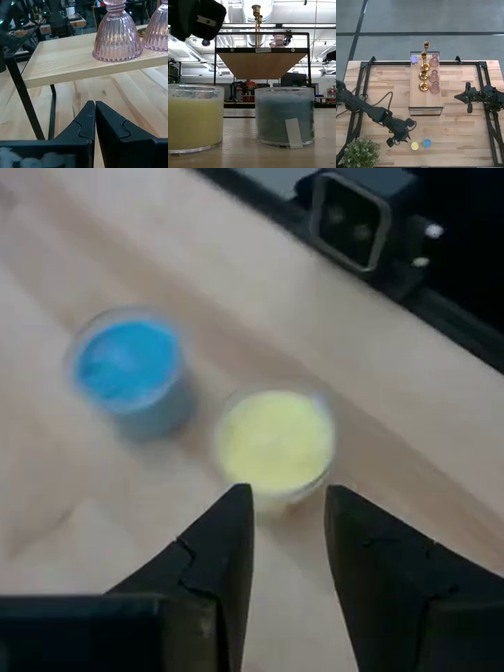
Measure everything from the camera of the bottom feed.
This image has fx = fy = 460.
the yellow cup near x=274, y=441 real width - 51 mm
